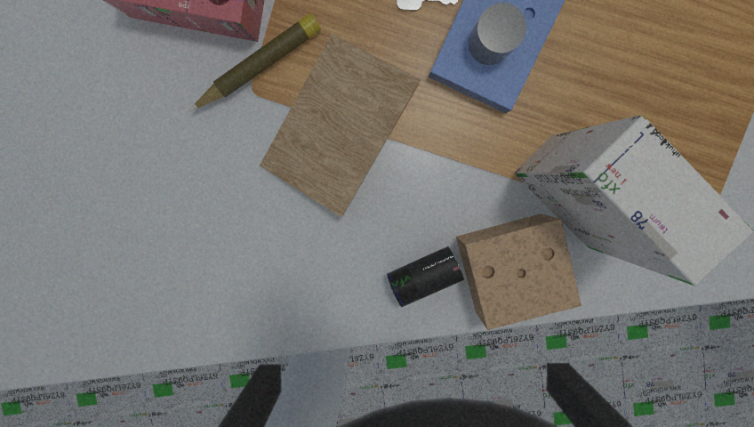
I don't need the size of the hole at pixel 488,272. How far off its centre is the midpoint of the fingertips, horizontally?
around 0.077 metres
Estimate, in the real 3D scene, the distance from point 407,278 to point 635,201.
around 0.182 metres
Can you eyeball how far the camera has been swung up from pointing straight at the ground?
around 5 degrees
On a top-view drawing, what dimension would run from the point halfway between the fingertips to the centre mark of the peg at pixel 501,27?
around 0.196 metres
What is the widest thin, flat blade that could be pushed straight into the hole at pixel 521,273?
around 0.008 metres
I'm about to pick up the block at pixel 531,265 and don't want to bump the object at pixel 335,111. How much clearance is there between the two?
around 0.100 metres
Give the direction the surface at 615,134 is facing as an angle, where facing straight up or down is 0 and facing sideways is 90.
around 89 degrees
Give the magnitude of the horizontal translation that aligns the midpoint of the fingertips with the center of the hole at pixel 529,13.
around 0.231 metres
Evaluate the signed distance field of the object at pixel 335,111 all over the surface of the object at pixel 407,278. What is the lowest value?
around 0.065 metres
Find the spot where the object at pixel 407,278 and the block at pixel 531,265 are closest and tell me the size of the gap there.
around 0.005 metres
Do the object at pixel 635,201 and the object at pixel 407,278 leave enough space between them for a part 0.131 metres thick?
no
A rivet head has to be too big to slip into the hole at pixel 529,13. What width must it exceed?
around 0.010 metres
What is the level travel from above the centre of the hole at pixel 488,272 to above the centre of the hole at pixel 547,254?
around 0.051 metres
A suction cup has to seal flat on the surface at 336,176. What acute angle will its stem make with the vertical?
around 15 degrees
